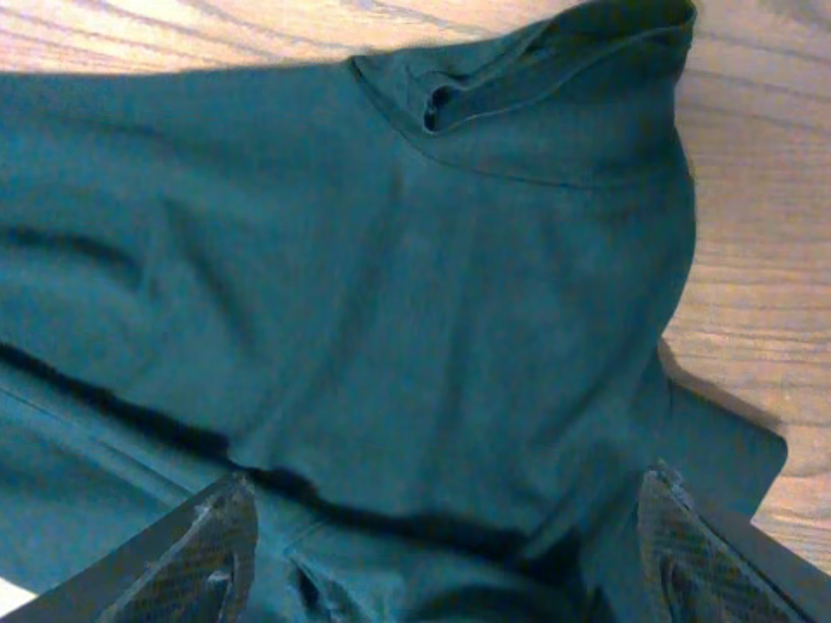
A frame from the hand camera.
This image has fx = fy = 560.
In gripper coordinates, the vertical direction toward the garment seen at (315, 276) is down.
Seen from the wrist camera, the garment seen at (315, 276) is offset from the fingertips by 0.070 metres left.
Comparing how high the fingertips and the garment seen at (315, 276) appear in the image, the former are lower.
